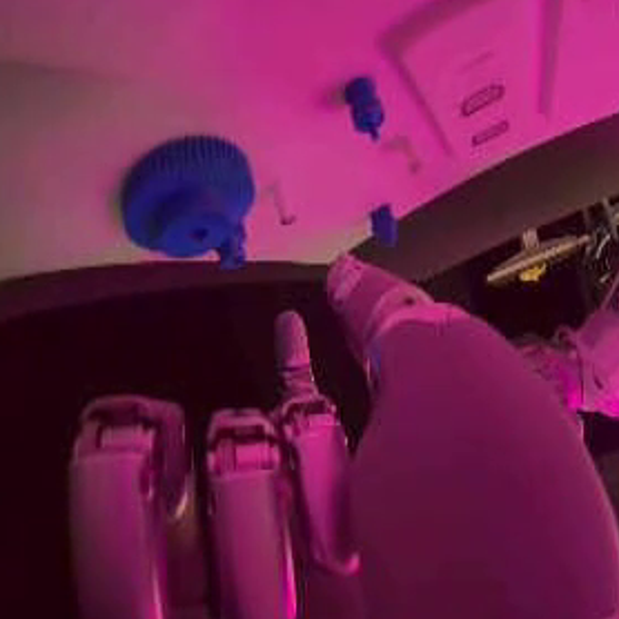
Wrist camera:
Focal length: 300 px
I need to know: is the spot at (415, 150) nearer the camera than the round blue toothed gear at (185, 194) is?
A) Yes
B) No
B
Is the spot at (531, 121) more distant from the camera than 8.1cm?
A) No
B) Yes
B
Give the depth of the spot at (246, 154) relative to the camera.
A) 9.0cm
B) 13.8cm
B
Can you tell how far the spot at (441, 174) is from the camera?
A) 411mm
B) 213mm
B
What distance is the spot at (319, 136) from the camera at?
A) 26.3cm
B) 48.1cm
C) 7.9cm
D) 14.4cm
D
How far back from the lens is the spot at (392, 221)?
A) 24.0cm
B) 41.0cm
A
